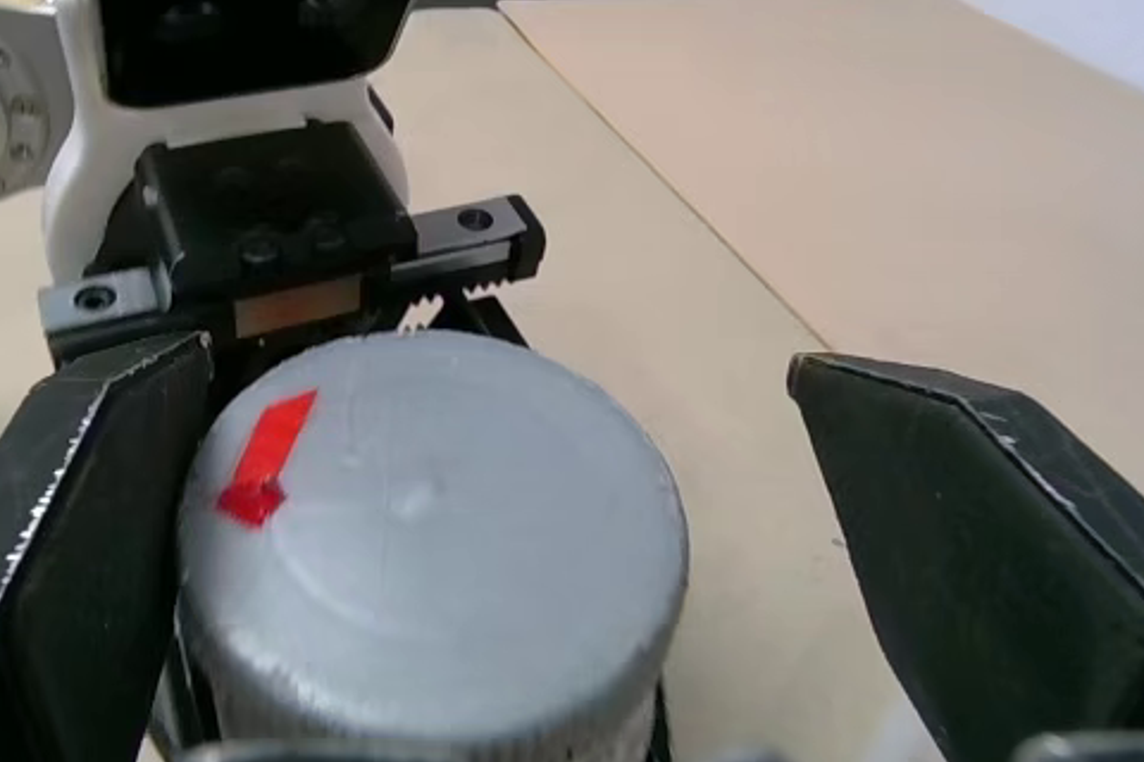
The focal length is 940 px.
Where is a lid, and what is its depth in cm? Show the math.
Position in the image: (432, 532)
Endpoints: (184, 496), (675, 623)
Span in the image = √((675 − 184)² + (623 − 496)²) = 507 px
Real span ≈ 4.5 cm
Distance = focal length × real span / span in the image = 940 × 4.5 / 507 = 8.3 cm
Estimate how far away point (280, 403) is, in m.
0.096
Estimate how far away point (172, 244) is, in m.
0.128
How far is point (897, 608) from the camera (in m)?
0.082
